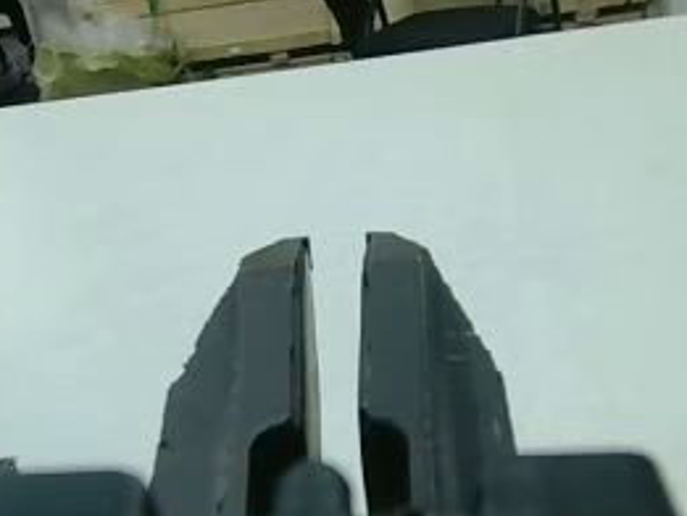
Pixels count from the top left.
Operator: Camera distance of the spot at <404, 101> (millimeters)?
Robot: Looks like 555 mm.
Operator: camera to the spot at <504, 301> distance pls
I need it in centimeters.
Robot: The depth is 30.3 cm.
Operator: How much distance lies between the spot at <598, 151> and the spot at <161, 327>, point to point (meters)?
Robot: Estimated: 0.249 m.
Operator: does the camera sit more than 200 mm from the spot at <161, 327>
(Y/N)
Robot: Y.
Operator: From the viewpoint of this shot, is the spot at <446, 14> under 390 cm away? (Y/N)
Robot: Y.
